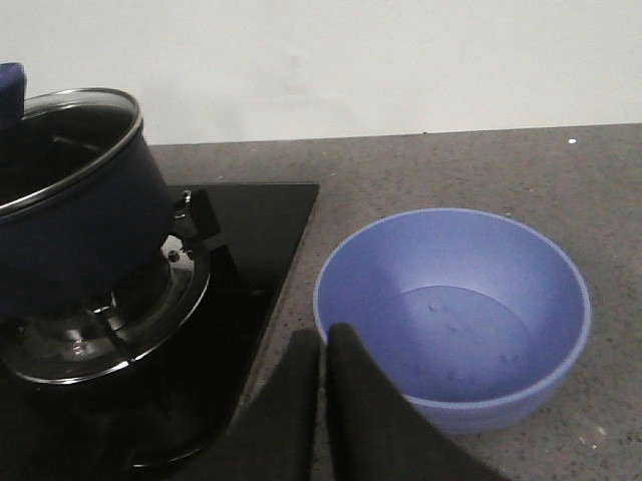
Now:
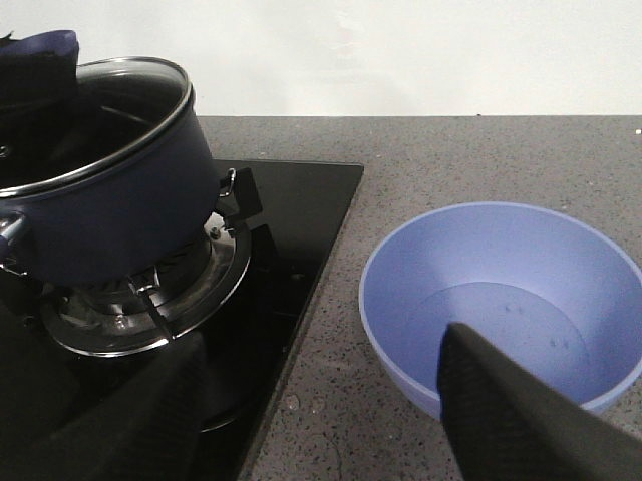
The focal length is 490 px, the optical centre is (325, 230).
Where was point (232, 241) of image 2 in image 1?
[191, 262]
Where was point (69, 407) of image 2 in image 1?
[26, 439]
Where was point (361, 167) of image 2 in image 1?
[317, 186]
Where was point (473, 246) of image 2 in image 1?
[423, 251]
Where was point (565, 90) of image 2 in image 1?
[503, 106]
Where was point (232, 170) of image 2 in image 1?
[187, 192]
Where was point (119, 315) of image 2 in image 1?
[77, 340]
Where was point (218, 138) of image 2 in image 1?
[174, 165]
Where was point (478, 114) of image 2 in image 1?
[425, 132]
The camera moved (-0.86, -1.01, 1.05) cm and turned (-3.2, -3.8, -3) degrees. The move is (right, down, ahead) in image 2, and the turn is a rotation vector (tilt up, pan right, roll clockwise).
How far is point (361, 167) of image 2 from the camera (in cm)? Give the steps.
Match in image 1: (317, 186)
Lens distortion: small
Corrected for the turn = (317, 186) rotated by (3.2, 3.8, 3) degrees = (353, 159)
Disparity in x = 353 - 361 = -8 px, too small to triangulate
Depth by eye ~ 48.6 cm
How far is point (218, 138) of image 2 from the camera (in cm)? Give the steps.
Match in image 1: (174, 165)
Lens distortion: small
Corrected for the turn = (174, 165) rotated by (3.2, 3.8, 3) degrees = (212, 131)
Disparity in y = 131 - 138 = -7 px, too small to triangulate
Depth by eye ~ 58.1 cm
